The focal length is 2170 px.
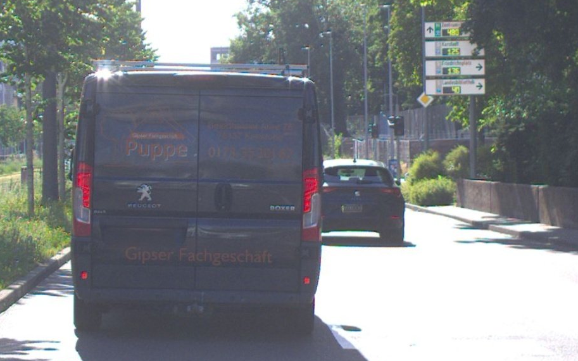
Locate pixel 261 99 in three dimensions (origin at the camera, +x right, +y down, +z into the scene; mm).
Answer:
(-217, -630, 16846)

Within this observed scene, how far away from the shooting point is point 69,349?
53.9 ft

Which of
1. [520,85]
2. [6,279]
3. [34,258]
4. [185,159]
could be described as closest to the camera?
[185,159]

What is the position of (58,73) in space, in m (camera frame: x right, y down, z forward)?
(-4.52, -2.08, 42.36)

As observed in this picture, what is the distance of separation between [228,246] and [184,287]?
468mm

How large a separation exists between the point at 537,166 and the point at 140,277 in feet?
136

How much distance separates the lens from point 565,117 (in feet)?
174

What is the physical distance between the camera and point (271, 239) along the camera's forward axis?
55.3 feet

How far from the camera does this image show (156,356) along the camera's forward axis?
1606 centimetres

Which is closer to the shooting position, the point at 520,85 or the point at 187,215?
the point at 187,215

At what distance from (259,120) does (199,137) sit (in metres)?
0.48

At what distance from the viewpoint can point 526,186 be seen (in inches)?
2013

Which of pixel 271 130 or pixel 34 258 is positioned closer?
pixel 271 130

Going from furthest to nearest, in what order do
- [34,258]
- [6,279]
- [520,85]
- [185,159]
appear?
[520,85] → [34,258] → [6,279] → [185,159]

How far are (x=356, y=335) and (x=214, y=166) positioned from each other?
2.38m

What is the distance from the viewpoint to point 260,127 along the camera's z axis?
1681 centimetres

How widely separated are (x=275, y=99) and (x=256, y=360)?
6.96 ft

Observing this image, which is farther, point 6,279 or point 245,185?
point 6,279

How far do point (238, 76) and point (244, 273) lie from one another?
2894 mm

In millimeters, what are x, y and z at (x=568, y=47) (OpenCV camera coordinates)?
(6419, -3027, 50035)

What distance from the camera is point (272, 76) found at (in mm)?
16889

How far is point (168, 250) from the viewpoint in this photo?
16.8 metres

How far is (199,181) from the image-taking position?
1679 cm
